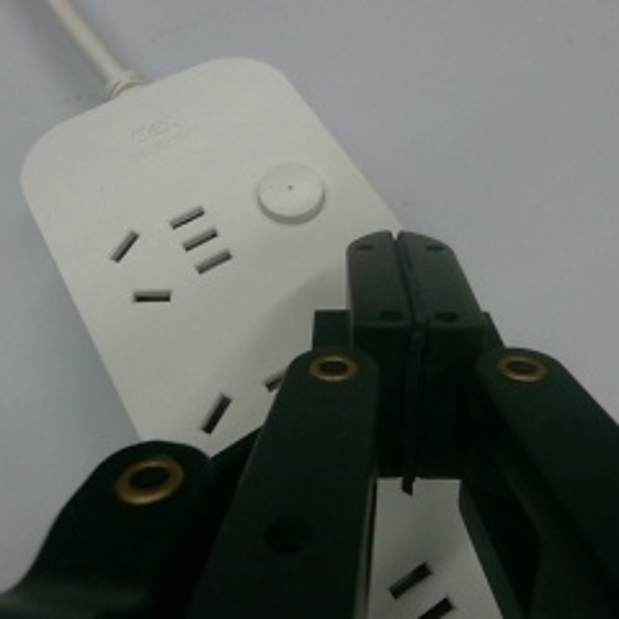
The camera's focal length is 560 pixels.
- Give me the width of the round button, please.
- The round button: about 14 mm.
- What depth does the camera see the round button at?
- It's roughly 121 mm from the lens.
